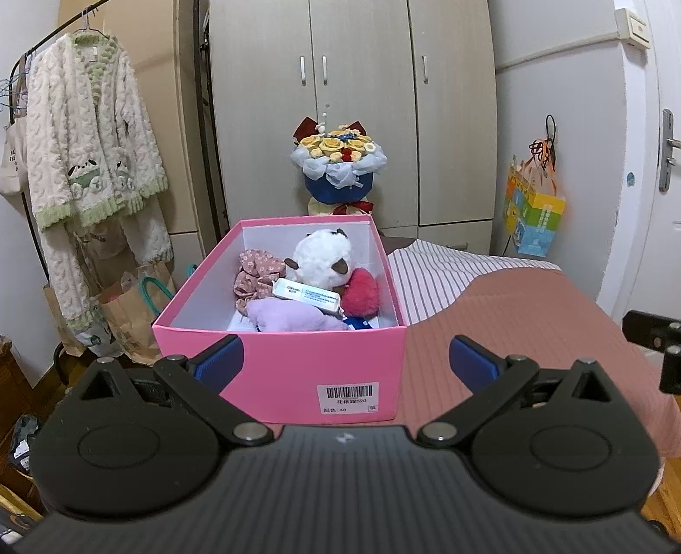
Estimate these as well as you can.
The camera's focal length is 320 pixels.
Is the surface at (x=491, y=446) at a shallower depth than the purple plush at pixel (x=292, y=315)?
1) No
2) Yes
2)
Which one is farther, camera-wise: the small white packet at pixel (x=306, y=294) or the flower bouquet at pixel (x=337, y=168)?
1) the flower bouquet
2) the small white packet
1)
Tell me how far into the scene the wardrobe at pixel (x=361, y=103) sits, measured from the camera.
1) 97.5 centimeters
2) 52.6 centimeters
1)
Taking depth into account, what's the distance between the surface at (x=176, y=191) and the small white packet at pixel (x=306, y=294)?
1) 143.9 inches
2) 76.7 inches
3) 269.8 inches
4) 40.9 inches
4)
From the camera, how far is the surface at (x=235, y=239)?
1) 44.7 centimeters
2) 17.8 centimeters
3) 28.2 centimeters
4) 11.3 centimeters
1)
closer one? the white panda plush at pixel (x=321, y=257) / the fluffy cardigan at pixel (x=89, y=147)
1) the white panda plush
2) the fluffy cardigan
1)
